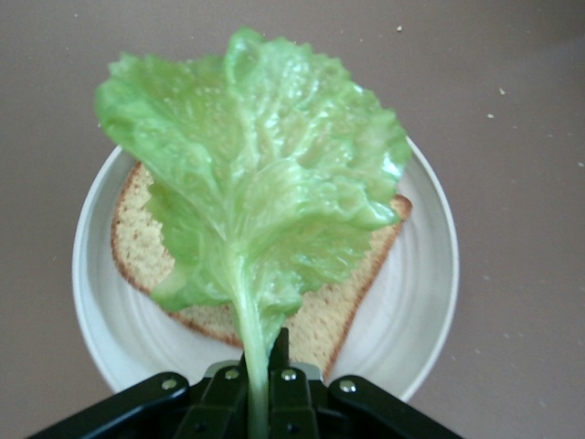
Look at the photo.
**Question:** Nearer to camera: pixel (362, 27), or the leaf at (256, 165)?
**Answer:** The leaf at (256, 165).

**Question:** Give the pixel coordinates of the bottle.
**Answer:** Bottle not found.

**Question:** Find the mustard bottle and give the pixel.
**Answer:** Not visible.

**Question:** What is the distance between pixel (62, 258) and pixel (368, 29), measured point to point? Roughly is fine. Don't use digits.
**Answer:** Two hundred thirty-eight millimetres.

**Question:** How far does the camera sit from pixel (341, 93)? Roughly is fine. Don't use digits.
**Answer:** One hundred forty-two millimetres.

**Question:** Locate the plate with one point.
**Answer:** (424, 303)

